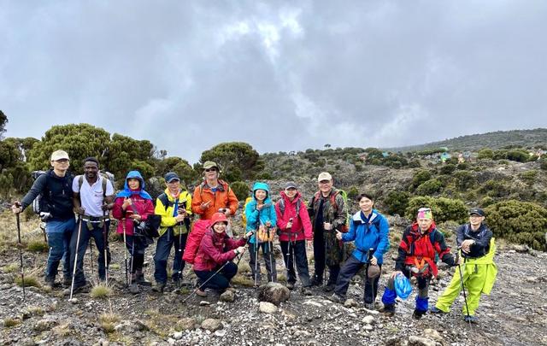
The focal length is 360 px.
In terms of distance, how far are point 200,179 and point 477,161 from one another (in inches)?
1192

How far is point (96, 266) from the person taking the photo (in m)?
8.64

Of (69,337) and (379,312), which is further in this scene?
(379,312)

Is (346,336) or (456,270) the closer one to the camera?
(346,336)

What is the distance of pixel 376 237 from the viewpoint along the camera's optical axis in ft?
20.9

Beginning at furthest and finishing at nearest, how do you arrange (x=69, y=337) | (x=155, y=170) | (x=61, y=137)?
(x=155, y=170) → (x=61, y=137) → (x=69, y=337)

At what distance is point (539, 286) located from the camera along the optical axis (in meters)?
9.80

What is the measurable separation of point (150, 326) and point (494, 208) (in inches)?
721

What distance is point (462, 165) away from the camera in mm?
36094

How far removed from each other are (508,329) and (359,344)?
3.42m

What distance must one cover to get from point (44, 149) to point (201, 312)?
16212mm

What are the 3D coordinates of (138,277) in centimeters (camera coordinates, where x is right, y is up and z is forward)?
(-267, -206, 714)

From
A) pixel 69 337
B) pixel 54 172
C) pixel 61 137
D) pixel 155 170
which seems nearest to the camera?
pixel 69 337

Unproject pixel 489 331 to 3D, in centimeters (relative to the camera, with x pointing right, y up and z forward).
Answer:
(386, -284, 647)

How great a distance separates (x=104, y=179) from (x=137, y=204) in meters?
0.73

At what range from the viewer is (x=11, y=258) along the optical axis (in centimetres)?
898

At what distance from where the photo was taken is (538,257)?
44.4 ft

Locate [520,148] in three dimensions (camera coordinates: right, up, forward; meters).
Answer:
(33.24, 3.33, 48.59)

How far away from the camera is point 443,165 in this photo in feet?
124

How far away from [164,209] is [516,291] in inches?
351

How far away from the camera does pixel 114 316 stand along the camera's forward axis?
5.46m

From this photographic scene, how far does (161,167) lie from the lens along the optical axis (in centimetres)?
2883

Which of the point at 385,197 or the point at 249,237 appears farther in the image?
the point at 385,197
